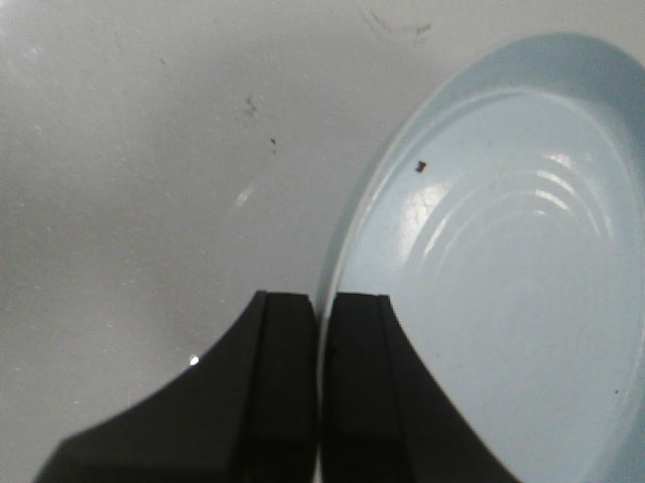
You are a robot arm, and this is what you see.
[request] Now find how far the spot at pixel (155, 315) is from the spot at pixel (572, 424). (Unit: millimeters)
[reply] About 160 millimeters.
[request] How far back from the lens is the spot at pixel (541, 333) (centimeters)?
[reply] About 17.1 centimeters.
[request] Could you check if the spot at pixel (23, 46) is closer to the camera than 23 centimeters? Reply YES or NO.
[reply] YES.
